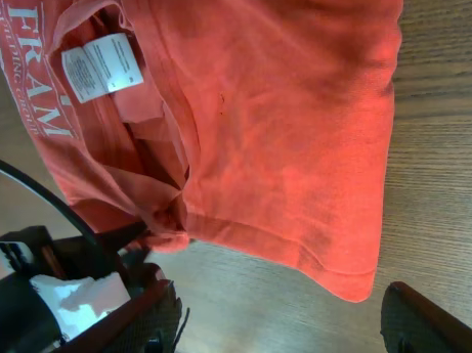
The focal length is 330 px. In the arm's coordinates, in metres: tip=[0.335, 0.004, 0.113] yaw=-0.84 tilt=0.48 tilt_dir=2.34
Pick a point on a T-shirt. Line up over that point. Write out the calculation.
T-shirt: at (228, 152)
Where the gripper would land: (367, 171)
Gap right in the picture: about -0.089 m
Gap up in the picture: about -0.006 m (as if seen from straight overhead; perspective puts the point's pixel above the landing spot)
Picture right, in the arm's axes = (cos(yaw), sin(yaw)) = (cos(-0.84), sin(-0.84)) = (0.667, -0.745)
Picture up, in the arm's axes = (-sin(yaw), cos(yaw)) = (0.745, 0.667)
Move = gap right * picture right + gap up * picture up = -0.089 * (0.667, -0.745) + (-0.006) * (0.745, 0.667) = (-0.064, 0.062) m
Target = tip + move = (0.335, 0.004) + (-0.064, 0.062) = (0.271, 0.066) m
Distance to move = sqrt((-0.064)^2 + 0.062^2) = 0.089 m
Lined up before moving (within 0.02 m)? 0.089 >= 0.02, so no
